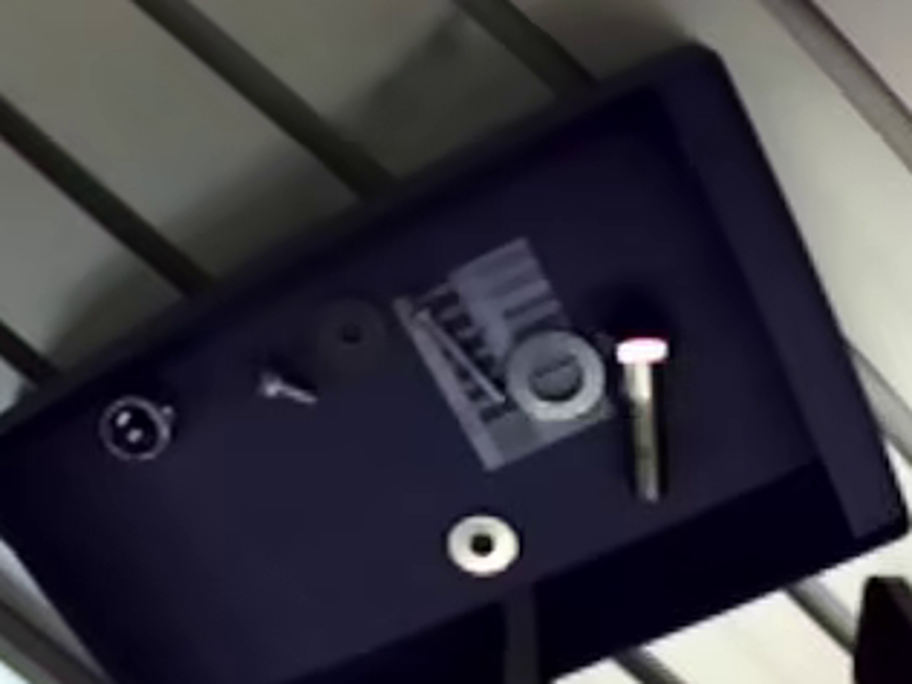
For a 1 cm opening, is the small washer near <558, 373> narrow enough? No
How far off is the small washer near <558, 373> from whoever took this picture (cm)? Roughly 26.7 cm
